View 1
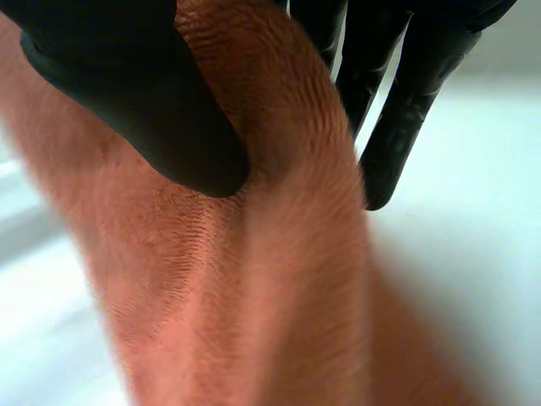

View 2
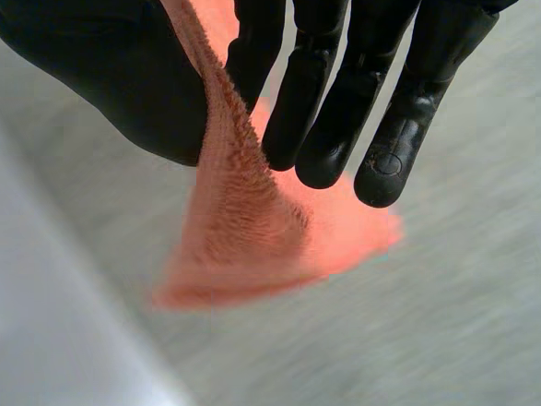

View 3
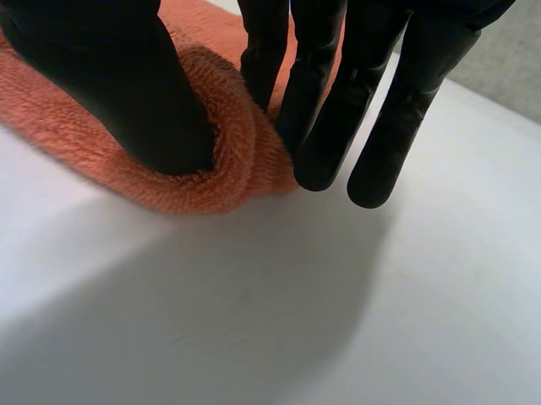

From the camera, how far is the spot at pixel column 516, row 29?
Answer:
0.488 m
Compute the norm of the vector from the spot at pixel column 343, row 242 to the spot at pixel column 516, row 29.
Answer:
0.509 m
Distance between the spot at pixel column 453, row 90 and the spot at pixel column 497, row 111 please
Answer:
0.063 m
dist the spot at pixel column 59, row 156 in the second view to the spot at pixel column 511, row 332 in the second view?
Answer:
0.869 m
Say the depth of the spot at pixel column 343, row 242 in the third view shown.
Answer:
0.210 m
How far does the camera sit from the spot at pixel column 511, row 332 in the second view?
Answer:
0.651 m
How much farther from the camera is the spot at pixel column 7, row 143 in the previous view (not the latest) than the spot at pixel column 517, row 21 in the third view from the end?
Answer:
0.136 m
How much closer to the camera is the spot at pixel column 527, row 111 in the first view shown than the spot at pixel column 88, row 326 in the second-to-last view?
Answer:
0.131 m
